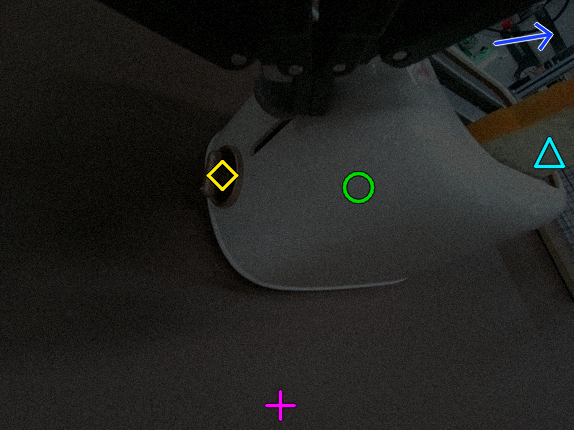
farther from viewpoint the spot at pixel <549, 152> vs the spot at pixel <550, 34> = the spot at pixel <550, 34>
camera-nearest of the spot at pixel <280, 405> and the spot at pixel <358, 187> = the spot at pixel <358, 187>
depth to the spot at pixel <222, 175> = 8.5 inches
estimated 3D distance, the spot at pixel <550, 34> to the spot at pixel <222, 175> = 38.5 inches
